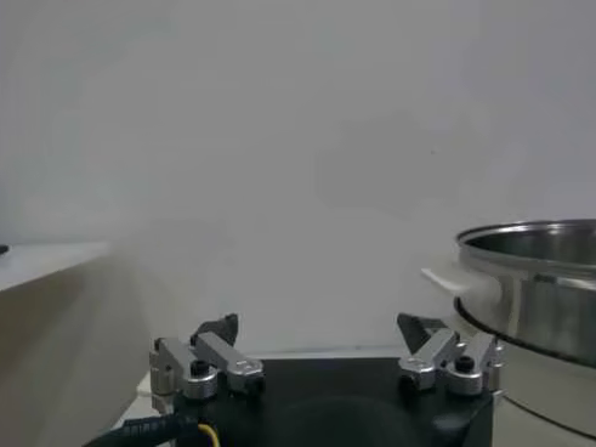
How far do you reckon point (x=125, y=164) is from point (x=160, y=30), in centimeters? 21.4 centimeters
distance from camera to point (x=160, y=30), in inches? 24.3 inches
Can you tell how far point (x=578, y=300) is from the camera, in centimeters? 28.0 centimeters
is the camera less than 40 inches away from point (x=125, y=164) yes
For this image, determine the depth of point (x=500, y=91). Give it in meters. 0.620 meters
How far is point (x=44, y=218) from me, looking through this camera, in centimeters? 64.9 centimeters
